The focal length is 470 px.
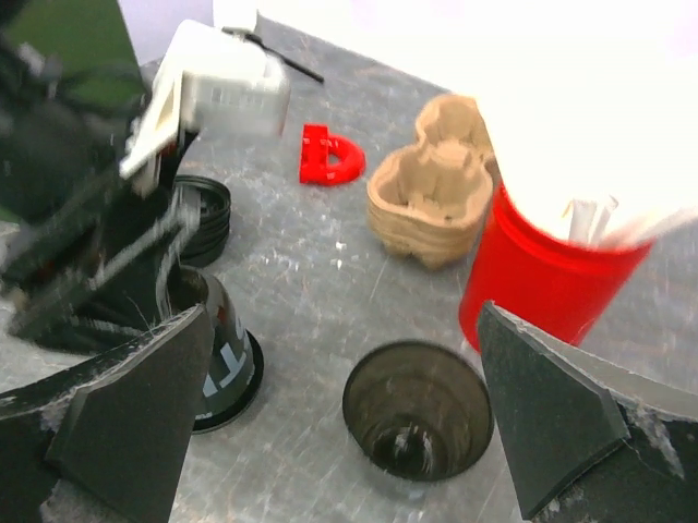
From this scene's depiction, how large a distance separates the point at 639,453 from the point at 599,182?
10.25 inches

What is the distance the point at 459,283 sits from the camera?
458 mm

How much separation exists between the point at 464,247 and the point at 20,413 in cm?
38.2

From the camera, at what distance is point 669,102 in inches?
11.15

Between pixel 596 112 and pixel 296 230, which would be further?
pixel 296 230

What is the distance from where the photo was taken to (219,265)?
1.542ft

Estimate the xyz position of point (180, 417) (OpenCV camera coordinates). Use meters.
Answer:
(-0.043, 0.040, 0.121)

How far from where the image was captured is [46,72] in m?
0.203

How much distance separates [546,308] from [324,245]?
0.233 m

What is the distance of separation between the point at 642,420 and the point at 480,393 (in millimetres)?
230

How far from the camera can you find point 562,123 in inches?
11.91

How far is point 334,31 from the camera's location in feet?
2.651

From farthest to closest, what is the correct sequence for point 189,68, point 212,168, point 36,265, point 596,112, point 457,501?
1. point 212,168
2. point 457,501
3. point 596,112
4. point 36,265
5. point 189,68

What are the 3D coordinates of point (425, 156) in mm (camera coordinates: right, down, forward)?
(78, -106, 475)

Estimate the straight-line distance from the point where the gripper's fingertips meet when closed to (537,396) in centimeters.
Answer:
6.4

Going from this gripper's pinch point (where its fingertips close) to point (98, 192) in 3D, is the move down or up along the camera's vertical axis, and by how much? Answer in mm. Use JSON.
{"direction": "up", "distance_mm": 46}

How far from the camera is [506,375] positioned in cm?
12.3

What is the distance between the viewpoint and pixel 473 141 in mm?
538

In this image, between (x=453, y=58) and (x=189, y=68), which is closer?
(x=189, y=68)

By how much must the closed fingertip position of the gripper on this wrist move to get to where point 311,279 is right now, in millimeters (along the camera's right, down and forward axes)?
(-35, 0, 310)

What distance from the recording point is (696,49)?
1.681 feet

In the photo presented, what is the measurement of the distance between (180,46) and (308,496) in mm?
291

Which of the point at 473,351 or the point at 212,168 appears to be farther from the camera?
the point at 212,168

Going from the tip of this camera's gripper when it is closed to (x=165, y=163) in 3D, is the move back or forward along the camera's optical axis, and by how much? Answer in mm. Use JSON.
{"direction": "forward", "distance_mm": 66}

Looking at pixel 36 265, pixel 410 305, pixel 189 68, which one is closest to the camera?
pixel 189 68

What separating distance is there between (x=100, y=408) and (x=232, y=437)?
0.297m

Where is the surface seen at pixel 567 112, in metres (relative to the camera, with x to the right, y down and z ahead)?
(0.141, -0.096, 0.302)
